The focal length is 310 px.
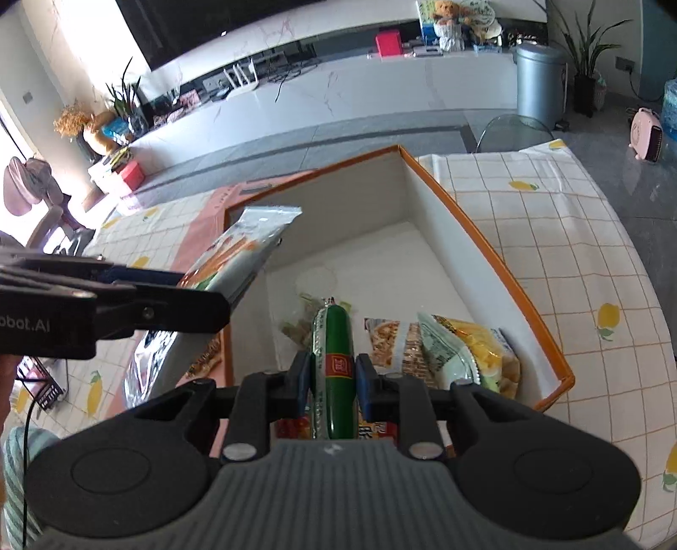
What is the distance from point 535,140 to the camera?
111.5 centimetres

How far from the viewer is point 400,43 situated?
4.213 ft

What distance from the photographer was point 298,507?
0.041 meters

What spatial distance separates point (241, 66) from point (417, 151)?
4.042 ft

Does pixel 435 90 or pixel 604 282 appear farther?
pixel 435 90

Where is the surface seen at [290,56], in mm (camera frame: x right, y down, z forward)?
(-262, -1364, 1521)

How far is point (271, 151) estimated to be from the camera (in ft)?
5.195

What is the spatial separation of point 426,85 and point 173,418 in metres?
1.717

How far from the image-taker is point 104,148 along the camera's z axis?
1807mm

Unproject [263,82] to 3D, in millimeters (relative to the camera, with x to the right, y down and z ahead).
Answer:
(-408, -1167, 1520)

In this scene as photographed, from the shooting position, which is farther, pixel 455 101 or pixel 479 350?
pixel 455 101

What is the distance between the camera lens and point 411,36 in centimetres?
132.4

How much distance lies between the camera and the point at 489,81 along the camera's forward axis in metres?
1.224

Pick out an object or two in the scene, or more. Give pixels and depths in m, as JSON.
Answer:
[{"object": "box", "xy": [487, 250], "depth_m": 0.234}, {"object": "green sausage", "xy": [333, 339], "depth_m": 0.139}]

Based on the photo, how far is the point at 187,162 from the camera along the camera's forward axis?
1.883 metres

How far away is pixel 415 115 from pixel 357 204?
1363mm

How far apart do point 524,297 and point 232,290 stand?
19.3 centimetres

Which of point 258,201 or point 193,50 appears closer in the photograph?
point 258,201
